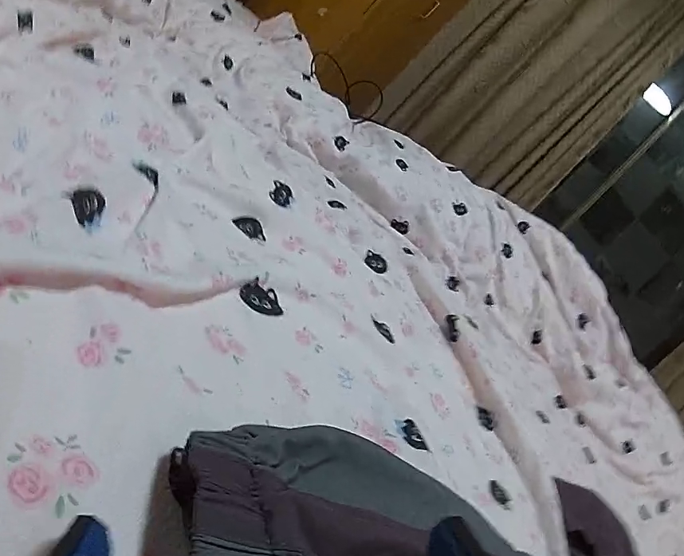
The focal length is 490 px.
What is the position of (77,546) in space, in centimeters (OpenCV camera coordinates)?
(-5.2, 5.1, 7.5)

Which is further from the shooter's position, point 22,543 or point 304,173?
point 304,173

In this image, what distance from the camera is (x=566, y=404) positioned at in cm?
84.0

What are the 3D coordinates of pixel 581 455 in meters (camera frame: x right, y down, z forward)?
(0.376, 0.243, 0.648)

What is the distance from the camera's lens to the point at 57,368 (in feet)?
0.443

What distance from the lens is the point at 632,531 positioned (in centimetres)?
64.0

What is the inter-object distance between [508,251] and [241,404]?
811 mm

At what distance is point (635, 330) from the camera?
2.056m

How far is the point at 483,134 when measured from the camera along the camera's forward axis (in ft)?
6.765

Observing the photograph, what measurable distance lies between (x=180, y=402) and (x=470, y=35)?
2.293m

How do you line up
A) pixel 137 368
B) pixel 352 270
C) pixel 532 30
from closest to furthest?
pixel 137 368, pixel 352 270, pixel 532 30

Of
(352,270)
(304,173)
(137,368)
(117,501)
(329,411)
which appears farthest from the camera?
(304,173)

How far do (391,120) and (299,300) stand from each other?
6.682ft

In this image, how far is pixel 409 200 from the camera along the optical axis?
2.677ft

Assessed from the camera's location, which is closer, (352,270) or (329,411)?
(329,411)

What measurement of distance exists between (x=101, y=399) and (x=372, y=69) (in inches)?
78.70

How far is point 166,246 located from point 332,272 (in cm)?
19.2

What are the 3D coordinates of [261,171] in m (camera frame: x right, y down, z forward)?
(-0.077, -0.109, 0.486)

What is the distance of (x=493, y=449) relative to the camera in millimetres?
415

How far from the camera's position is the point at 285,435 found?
6.40 inches

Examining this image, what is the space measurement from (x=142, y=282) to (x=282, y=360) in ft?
0.293

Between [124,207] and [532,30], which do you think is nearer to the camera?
[124,207]

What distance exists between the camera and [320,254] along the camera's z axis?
1.419 feet
